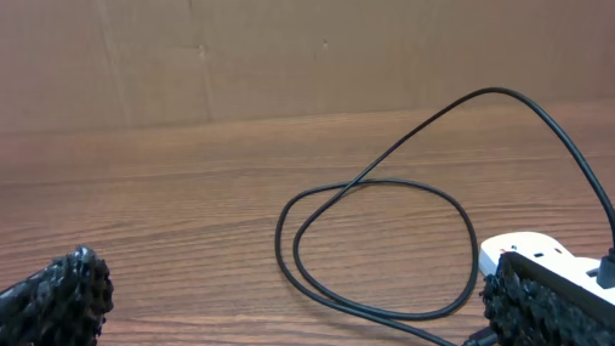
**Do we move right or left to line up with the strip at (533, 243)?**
Right.

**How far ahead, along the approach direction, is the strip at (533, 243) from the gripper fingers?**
~17.3 cm.

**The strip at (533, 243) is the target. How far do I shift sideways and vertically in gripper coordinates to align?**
Right by 18.0 cm; down by 14.2 cm.

